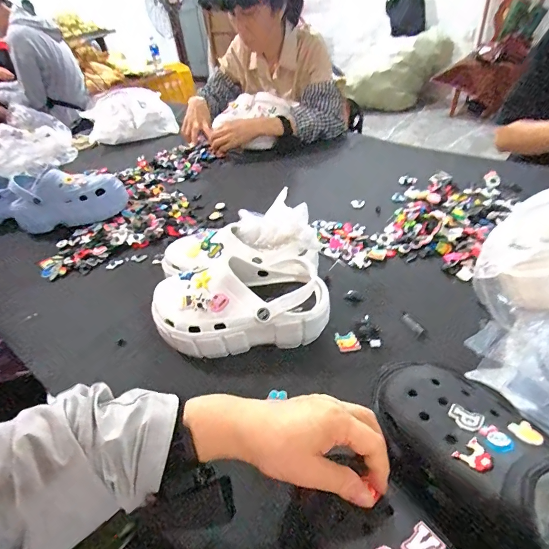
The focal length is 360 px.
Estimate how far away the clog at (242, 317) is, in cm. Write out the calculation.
Edge pixels: (152, 316), (329, 293)
Real span ~ 24.5 cm
Span in pixels = sqrt((329 - 152)**2 + (316 - 293)**2) = 178 px
Depth = focal length * real span / span in pixels = 360 * 24.5 / 178 = 49.6 cm
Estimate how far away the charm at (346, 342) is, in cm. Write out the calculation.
Edge pixels: (335, 342), (359, 342)
Real span ~ 3.4 cm
Span in pixels = 359 - 335 = 24 px
Depth = focal length * real span / span in pixels = 360 * 3.4 / 24 = 51.0 cm
